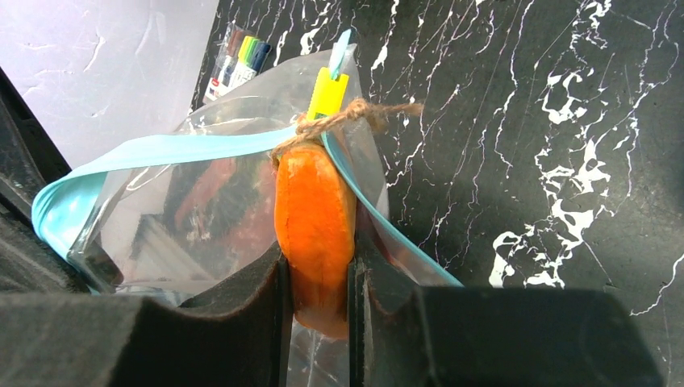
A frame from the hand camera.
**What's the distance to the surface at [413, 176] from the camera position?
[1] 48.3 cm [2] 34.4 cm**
2

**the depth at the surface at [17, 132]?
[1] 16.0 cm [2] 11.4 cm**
2

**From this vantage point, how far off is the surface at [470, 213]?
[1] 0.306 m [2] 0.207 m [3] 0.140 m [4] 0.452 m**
1

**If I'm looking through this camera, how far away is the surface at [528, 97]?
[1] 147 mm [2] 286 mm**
2

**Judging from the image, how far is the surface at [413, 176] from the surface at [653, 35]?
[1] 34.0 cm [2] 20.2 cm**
2

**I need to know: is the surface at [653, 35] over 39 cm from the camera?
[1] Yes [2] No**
2

